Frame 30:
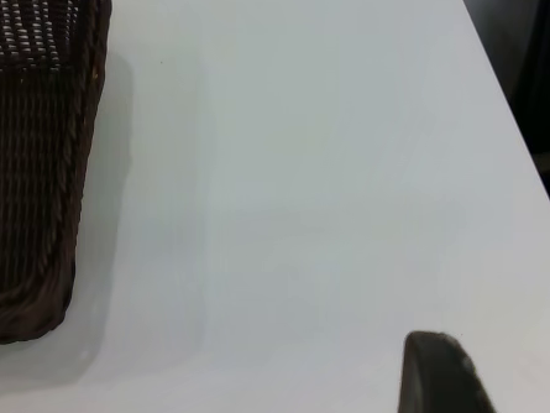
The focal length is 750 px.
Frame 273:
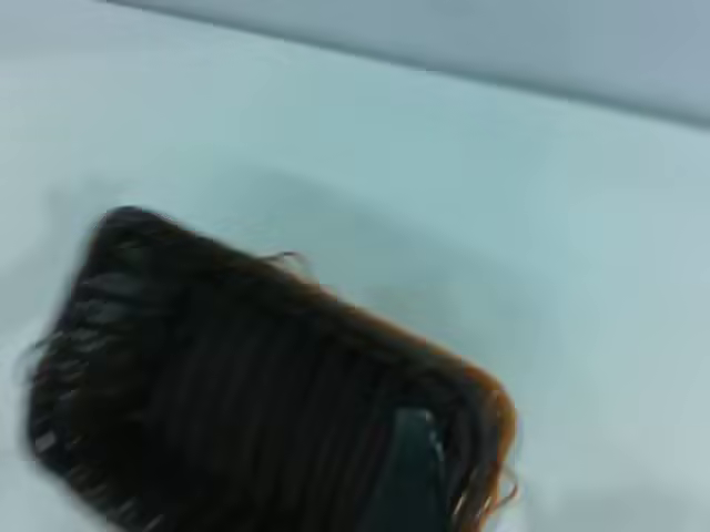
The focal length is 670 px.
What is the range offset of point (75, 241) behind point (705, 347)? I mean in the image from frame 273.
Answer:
Compared with point (705, 347), point (75, 241) is farther from the lens by 17.8 cm.
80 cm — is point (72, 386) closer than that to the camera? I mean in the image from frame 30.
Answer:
Yes.
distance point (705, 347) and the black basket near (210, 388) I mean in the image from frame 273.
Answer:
A straight line from point (705, 347) to the black basket near (210, 388) would be 37.3 cm long.
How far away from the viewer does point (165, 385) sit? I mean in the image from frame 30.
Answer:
In camera coordinates, point (165, 385) has a depth of 47.9 cm.
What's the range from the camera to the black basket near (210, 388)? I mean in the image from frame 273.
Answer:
As far as I can tell, the black basket near (210, 388) is 54.1 cm from the camera.
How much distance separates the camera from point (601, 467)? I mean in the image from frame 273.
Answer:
Point (601, 467) appears at a camera distance of 48.7 cm.
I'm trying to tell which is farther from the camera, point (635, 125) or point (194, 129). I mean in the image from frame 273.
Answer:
Comparing point (194, 129) and point (635, 125), the more distant object is point (194, 129).
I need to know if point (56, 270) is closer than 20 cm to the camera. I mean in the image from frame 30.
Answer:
No.
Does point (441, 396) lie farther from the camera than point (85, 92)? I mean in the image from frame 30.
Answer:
No.
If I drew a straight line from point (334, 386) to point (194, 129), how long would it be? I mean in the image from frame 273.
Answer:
As the crow flies, point (334, 386) to point (194, 129) is 31.3 cm.
